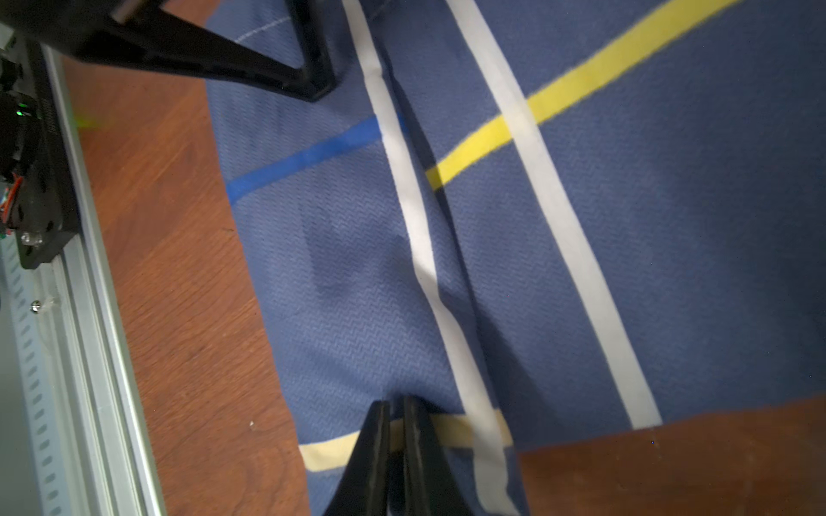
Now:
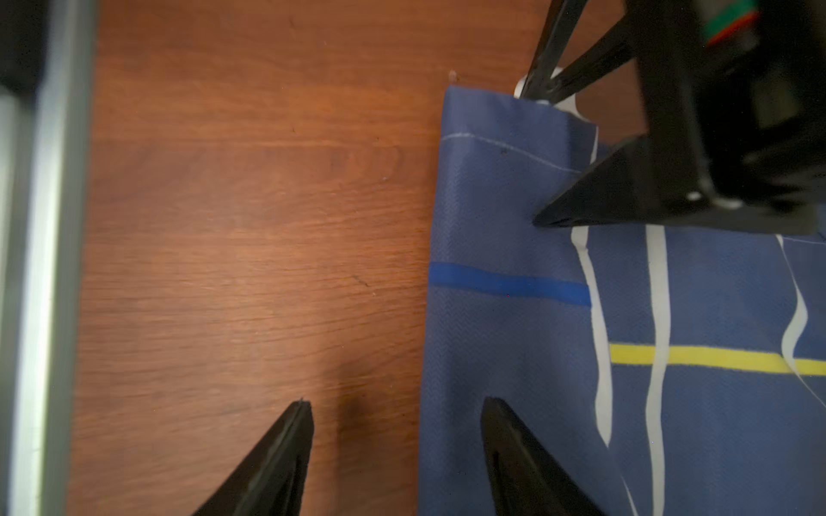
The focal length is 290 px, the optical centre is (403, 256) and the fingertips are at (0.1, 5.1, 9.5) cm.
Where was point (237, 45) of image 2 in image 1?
[129, 130]
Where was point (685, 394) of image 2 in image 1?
[582, 145]
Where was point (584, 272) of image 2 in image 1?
[371, 101]
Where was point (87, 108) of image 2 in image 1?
[96, 217]
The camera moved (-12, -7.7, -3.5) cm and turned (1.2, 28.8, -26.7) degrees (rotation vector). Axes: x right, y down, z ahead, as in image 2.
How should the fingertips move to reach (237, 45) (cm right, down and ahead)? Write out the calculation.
Same point in image 1: (129, 130)
Lens distortion: small
With the camera's turn undone = (129, 130) rotated by (-1.2, -28.8, 26.7) degrees = (-184, -261)
Disparity in x = -184 - 237 = -421 px
Pixels from centre = -184 - 403 = -587 px
Depth = (focal length * move right - pixels from centre * move ahead) / disparity = (290 * (-12) - (-587) * (-3.5)) / (-421) = (-3480 - 2054.5) / (-421) = -5534.5 / (-421) = 13.1 cm
Right of the camera: about -7.5 cm
Down from the camera: about -8.9 cm
Offset = (right, down, depth) - fingertips = (-7.5, -8.9, 13.1) - (0.1, 5.1, 9.5) = (-7.6, -14.0, 3.6) cm
Between the fingers? no
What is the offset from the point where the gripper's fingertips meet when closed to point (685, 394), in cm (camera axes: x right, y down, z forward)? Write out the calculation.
Same point in image 1: (582, 145)
Lens distortion: small
With the camera's turn undone = (582, 145) rotated by (-1.2, -28.8, 26.7) degrees = (444, 216)
Disparity in x = 444 - 685 = -241 px
Pixels from centre = 444 - 403 = 41 px
Depth = (focal length * move right - pixels from centre * move ahead) / disparity = (290 * (-12) - 41 * (-3.5)) / (-241) = (-3480 - (-143.5)) / (-241) = -3336.5 / (-241) = 13.8 cm
Right of the camera: about 13.5 cm
Down from the camera: about 6.2 cm
Offset = (right, down, depth) - fingertips = (13.5, 6.2, 13.8) - (0.1, 5.1, 9.5) = (13.4, 1.1, 4.3) cm
Between the fingers? no
